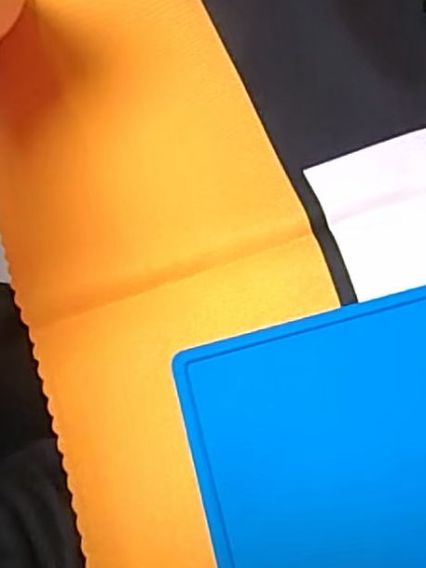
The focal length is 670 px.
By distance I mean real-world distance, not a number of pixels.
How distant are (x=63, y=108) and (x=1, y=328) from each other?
0.250 metres

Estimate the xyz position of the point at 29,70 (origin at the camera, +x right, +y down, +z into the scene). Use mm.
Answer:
(-88, -104, 337)

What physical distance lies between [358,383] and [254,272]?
0.064 meters

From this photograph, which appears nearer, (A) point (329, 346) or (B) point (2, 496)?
(A) point (329, 346)

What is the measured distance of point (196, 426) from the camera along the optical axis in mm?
268

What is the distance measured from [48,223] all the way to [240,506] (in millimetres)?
146

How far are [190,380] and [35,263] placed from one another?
0.085m

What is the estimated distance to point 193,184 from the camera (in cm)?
30.9

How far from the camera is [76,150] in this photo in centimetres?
31.8

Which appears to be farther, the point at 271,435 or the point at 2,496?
the point at 2,496

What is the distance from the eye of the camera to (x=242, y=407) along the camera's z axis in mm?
270

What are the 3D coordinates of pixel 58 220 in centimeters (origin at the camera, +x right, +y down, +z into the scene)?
(-6.7, -2.8, 30.2)

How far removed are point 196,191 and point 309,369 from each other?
9.6 cm

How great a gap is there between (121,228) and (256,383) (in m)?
0.092

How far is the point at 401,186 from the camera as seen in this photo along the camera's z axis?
298 millimetres

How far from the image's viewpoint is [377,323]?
27.3 cm

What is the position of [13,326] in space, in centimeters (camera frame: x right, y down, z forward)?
(-15.1, 3.3, 53.2)

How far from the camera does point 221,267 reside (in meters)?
0.290

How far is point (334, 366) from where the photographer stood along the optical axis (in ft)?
0.892

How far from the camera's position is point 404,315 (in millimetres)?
273
